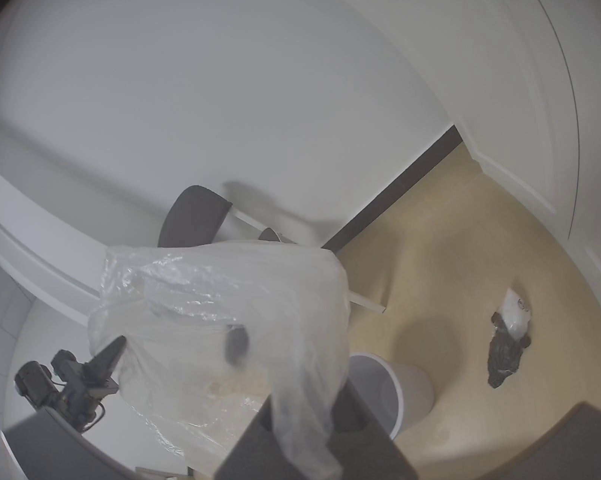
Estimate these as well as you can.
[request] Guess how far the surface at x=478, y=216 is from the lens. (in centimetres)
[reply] Around 47.9cm.
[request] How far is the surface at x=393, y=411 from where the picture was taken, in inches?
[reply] I'd estimate 16.2in.
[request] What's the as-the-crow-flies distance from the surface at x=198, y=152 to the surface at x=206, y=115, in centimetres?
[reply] 14.8cm
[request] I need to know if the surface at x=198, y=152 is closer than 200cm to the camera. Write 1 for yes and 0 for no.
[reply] 1
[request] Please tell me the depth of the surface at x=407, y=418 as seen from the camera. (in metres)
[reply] The camera is 0.245m from the surface at x=407, y=418.
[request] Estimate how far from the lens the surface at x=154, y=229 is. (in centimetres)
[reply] Looks like 82.2cm.
